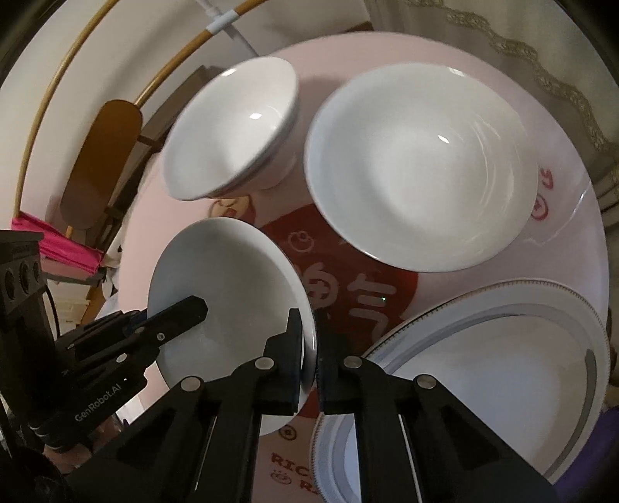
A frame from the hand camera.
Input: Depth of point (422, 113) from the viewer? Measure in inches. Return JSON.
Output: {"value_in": 4.3}
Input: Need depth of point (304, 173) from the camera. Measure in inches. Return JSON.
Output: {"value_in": 7.1}
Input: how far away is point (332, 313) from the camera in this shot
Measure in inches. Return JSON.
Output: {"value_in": 6.1}
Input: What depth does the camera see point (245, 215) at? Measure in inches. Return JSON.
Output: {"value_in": 7.8}
